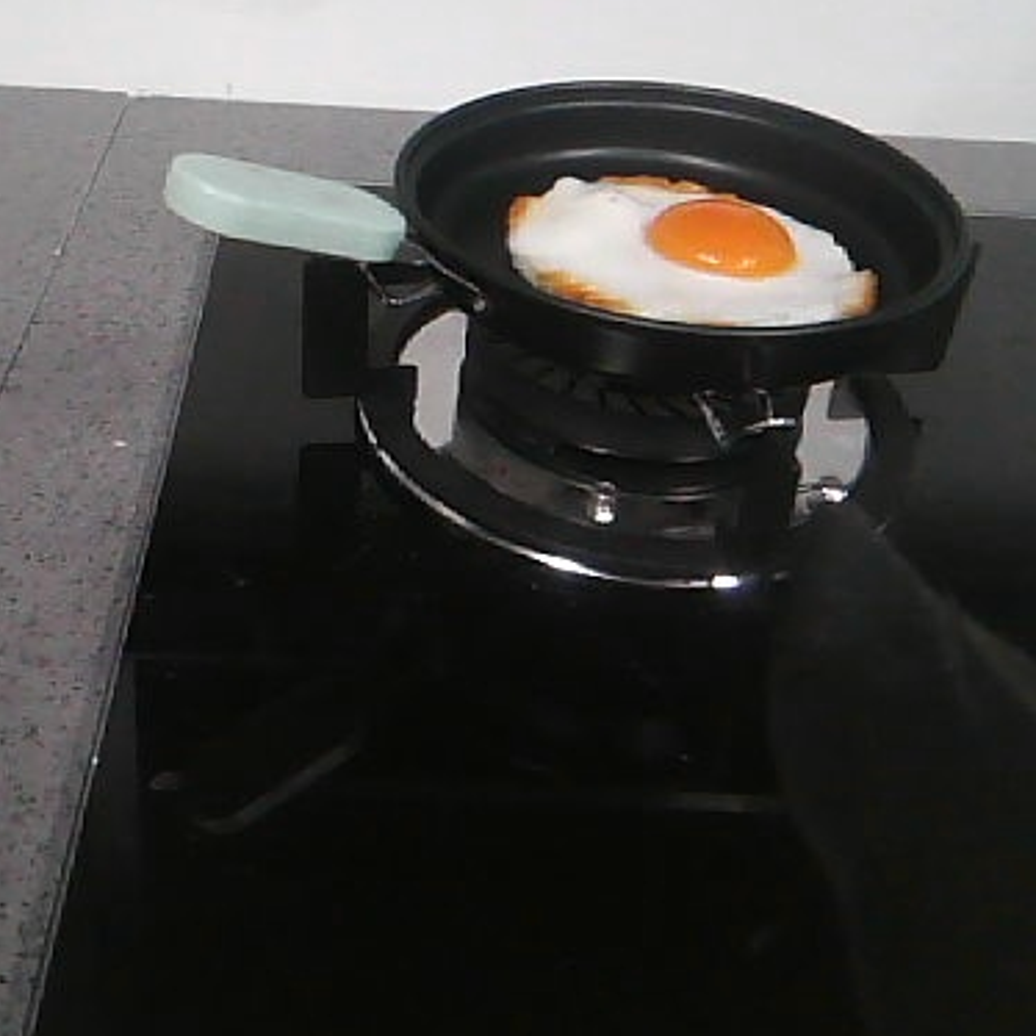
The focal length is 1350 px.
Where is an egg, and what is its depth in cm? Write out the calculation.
Position in the image: (649, 247)
Edges: (507, 228), (875, 277)
Size in the image = sqrt((875 - 507)^2 + (277 - 228)^2) = 371 px
Actual size ≈ 10.8 cm
Distance = focal length * actual size / size in the image = 1350 * 10.8 / 371 = 39.3 cm
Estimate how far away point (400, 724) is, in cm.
33.4
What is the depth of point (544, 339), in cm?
35.6
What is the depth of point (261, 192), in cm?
32.6
